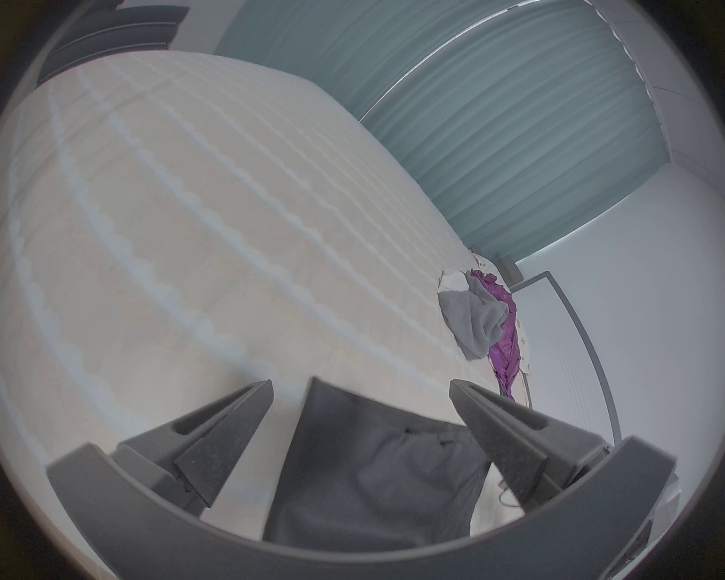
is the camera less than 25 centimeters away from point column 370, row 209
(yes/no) no
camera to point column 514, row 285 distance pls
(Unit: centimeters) 130.1
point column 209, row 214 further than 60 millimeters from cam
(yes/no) yes
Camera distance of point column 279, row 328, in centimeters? 15.2
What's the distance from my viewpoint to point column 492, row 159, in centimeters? 103.3
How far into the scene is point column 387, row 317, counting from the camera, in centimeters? 25.8
